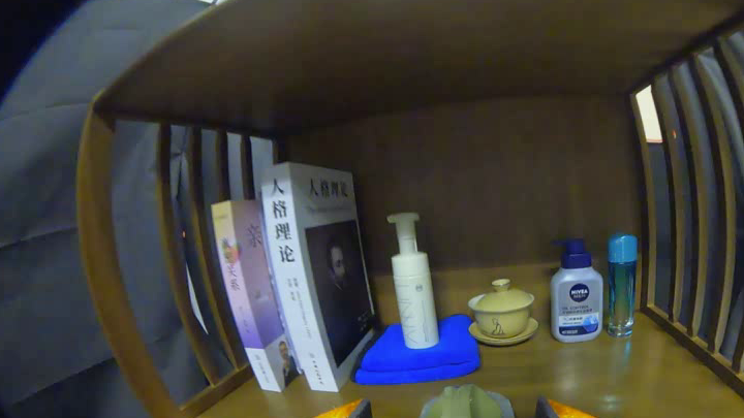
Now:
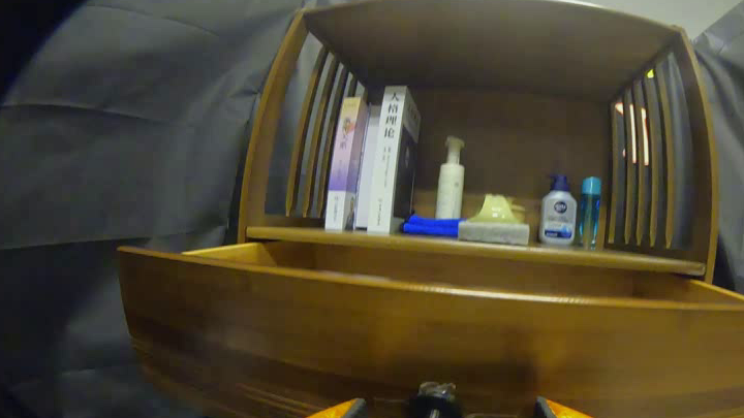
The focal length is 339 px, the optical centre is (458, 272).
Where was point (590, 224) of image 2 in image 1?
[624, 302]
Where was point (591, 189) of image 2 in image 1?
[623, 255]
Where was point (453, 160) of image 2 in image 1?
[407, 248]
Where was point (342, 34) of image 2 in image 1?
[179, 102]
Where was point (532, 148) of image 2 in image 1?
[526, 187]
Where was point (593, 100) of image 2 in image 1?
[605, 92]
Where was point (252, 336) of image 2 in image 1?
out of view
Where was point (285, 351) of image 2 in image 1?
out of view
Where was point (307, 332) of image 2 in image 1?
out of view
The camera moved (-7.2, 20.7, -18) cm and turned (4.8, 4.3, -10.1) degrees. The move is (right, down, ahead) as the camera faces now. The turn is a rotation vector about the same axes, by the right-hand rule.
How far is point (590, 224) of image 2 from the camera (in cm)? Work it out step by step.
Same point in image 1: (624, 302)
Lens distortion: too large to triangulate
Depth by eye ≈ 55.5 cm
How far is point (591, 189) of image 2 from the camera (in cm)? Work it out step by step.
Same point in image 1: (623, 255)
Lens distortion: too large to triangulate
Depth by eye ≈ 53.7 cm
